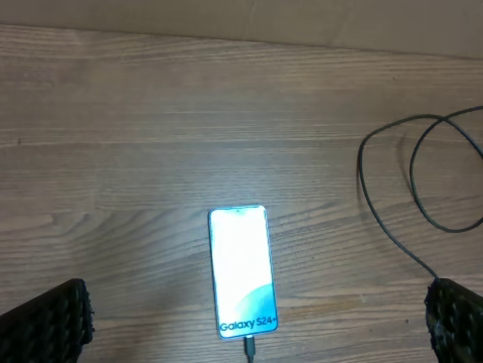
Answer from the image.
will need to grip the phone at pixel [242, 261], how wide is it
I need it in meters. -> 0.076 m
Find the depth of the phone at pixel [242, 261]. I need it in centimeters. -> 41.6 cm
